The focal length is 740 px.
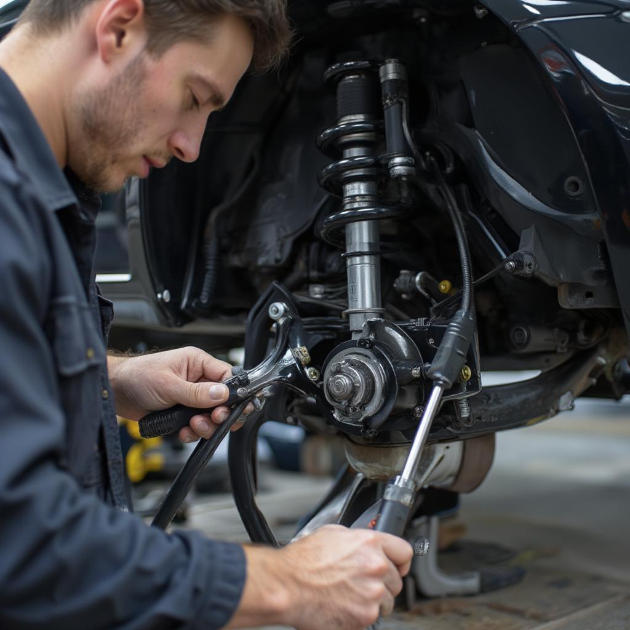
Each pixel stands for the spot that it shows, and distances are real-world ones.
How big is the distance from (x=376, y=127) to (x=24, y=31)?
67 centimetres

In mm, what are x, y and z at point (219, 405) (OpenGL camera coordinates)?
(-183, -172, -1404)

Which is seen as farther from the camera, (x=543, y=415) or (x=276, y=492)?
(x=276, y=492)

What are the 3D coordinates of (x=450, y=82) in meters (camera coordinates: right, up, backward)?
(0.29, 0.49, -1.55)

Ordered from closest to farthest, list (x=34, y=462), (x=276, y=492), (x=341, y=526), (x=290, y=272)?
1. (x=34, y=462)
2. (x=341, y=526)
3. (x=290, y=272)
4. (x=276, y=492)

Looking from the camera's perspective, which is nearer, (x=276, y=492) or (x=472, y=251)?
(x=472, y=251)

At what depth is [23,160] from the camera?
90 centimetres

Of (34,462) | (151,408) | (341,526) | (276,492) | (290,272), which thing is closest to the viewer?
(34,462)

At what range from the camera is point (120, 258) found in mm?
2598

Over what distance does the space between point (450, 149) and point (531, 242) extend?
30cm

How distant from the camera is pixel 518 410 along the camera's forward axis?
1.62 m

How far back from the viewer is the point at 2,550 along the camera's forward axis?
2.38ft

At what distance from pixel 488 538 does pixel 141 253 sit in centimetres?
170

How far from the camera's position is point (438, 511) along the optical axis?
2180 millimetres

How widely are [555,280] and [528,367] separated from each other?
52 centimetres

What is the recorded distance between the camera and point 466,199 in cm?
154

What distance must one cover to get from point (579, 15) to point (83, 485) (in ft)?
3.48

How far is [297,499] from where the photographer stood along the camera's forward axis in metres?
3.45

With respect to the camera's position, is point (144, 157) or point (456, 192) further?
point (456, 192)

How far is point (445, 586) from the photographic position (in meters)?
2.08

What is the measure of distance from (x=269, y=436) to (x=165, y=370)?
3.55m

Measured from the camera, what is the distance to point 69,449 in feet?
3.00

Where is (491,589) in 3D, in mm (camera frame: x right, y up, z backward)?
(515, -800, -2141)
